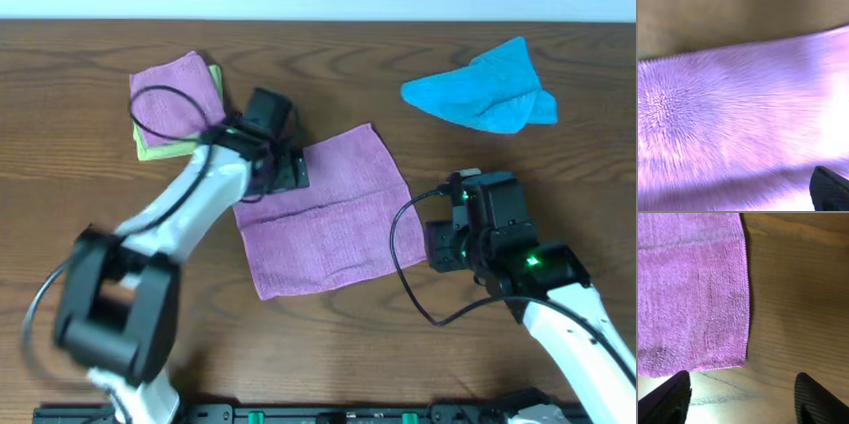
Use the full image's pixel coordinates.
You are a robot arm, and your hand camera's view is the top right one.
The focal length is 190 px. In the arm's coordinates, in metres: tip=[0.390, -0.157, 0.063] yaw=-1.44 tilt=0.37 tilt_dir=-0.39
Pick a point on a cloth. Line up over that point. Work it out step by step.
Cloth: pixel (707, 112)
Going straight down, the gripper lands at: (703, 133)
Gap right in the image ≈ 0.003 m
Gap up in the image ≈ 0.019 m
Image right, in the arm's axes = (cos(yaw), sin(yaw)) = (cos(-1.44), sin(-1.44)) = (0.130, -0.991)
Image up, in the arm's axes = (-sin(yaw), cos(yaw)) = (0.991, 0.130)
Move = gap right · image right + gap up · image up = 0.003 · (0.130, -0.991) + 0.019 · (0.991, 0.130) = (0.019, -0.001) m
New position = tip + move = (0.390, -0.157) + (0.019, -0.001) = (0.409, -0.158) m
Length of the move = √(0.019² + (-0.001)²) = 0.019 m
Lined up to begin with (within 0.02 m)? 0.019 < 0.02, so yes
